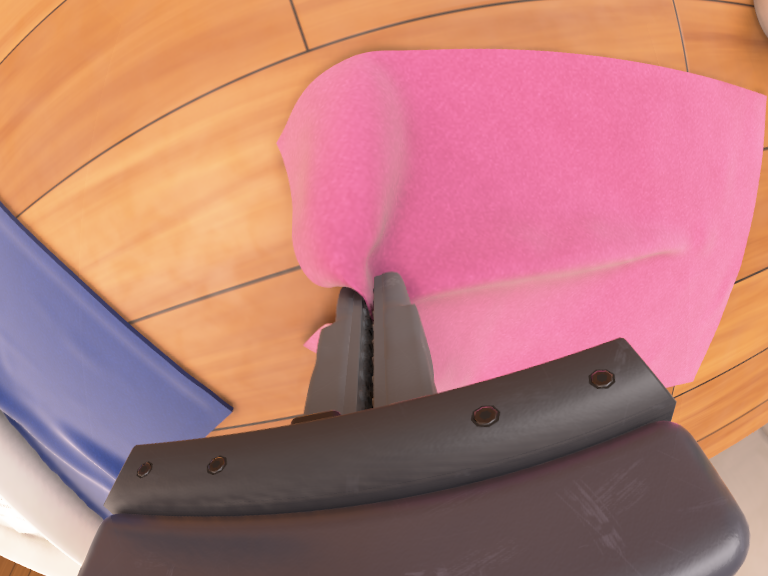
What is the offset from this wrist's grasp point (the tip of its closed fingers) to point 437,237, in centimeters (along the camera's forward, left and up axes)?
(1.5, -2.7, 2.7)

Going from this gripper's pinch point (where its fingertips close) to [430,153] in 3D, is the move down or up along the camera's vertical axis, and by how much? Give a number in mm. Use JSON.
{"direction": "up", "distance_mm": 68}

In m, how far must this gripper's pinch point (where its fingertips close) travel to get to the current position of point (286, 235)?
0.082

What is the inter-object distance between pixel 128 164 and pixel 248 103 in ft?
0.275

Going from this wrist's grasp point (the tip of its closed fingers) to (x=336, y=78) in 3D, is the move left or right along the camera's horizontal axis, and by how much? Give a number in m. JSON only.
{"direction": "left", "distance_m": 0.018}

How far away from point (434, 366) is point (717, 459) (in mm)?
2512

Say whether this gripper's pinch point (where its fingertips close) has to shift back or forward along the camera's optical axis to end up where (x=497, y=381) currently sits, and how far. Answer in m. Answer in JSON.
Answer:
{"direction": "back", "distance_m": 0.091}

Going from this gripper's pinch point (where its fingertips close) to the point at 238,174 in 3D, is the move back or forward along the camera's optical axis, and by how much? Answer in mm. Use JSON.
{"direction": "forward", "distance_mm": 38}

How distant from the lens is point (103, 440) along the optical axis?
291 mm

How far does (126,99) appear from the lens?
16.9 centimetres

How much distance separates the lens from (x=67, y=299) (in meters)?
0.221

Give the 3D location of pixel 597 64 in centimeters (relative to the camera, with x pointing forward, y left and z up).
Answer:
(16.6, -11.7, 12.2)

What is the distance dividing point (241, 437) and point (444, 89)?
0.573 ft

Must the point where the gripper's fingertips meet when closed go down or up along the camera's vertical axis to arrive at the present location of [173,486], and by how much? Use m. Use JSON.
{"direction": "down", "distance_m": 0.034}

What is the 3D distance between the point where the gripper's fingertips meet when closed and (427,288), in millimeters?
22

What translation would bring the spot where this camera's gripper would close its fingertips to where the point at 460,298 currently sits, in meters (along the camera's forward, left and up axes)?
(0.033, -0.041, -0.001)

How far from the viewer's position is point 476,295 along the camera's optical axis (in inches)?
7.61

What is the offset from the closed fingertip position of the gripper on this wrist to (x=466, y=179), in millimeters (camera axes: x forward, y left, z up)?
(25, -43, 57)

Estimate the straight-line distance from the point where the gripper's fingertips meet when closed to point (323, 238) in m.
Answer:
0.036

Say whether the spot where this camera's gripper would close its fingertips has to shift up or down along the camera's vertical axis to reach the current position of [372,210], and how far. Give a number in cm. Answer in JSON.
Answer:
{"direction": "up", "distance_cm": 3.2}
